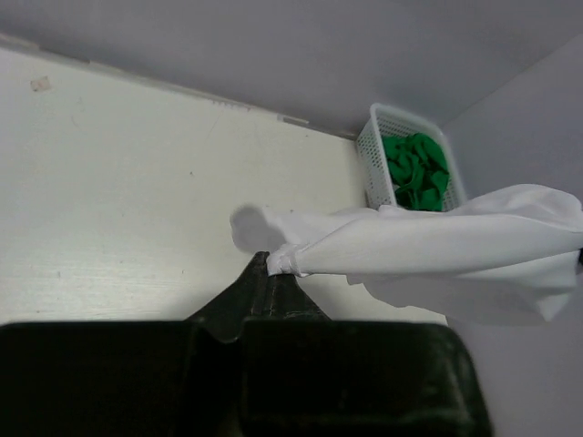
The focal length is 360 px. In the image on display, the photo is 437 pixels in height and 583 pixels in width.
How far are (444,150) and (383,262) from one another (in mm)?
873

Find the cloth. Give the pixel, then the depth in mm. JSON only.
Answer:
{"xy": [428, 250], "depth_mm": 150}

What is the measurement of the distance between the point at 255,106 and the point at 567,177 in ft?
2.122

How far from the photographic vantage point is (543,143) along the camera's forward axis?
733mm

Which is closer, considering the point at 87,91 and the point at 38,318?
the point at 38,318

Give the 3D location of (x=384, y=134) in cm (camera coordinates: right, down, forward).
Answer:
(25.2, -22.1, 89.8)

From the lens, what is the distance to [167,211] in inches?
22.81

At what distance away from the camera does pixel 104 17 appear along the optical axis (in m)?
0.560

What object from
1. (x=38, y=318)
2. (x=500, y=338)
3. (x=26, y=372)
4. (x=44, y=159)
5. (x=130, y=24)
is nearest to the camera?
(x=26, y=372)

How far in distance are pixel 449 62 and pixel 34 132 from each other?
76.6cm

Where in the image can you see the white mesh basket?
(373, 164)

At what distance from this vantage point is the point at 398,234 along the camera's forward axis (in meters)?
0.148

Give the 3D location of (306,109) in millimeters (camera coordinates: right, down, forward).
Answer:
(50, -258, 822)

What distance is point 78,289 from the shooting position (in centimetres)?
47.8

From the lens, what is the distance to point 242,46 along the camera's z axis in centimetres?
64.2

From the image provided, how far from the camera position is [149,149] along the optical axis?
60.5 centimetres

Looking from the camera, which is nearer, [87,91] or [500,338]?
[87,91]

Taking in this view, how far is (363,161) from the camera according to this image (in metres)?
0.847

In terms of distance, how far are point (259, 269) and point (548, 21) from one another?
2.730 ft
